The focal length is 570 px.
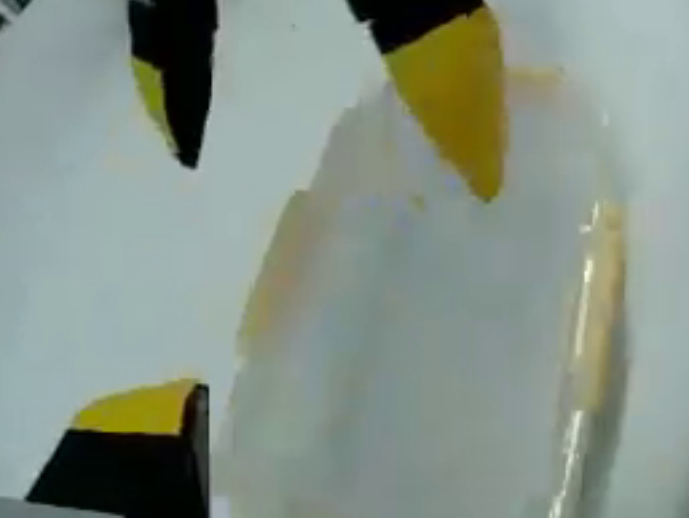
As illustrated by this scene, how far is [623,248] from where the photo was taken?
0.735 ft

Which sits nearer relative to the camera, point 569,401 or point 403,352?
point 569,401

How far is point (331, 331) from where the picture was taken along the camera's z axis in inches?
10.67

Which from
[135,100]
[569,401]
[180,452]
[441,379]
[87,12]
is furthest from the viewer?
[87,12]

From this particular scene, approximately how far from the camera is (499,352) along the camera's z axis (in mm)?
229

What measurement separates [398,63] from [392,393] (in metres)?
0.153

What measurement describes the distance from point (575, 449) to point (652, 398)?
0.035m

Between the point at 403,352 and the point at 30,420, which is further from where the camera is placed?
the point at 30,420

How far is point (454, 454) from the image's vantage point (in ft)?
0.712

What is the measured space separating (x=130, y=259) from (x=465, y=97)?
0.964ft

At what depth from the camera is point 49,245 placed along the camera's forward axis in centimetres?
42.1

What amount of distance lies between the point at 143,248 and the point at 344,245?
0.152 meters

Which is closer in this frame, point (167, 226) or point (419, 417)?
point (419, 417)

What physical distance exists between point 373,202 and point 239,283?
8.7 centimetres

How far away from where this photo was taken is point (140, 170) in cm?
41.2

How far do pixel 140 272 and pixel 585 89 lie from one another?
0.953ft

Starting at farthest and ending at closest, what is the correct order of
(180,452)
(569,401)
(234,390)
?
(234,390)
(569,401)
(180,452)

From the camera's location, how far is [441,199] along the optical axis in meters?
0.280

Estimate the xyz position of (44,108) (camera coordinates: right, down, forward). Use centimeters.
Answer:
(-35.6, -14.9, 57.8)

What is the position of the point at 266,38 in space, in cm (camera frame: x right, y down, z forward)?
(-6.8, -17.3, 43.4)

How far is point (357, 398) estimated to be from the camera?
247 millimetres

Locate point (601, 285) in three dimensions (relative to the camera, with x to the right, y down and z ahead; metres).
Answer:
(0.106, 0.014, 0.220)

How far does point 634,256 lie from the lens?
220mm
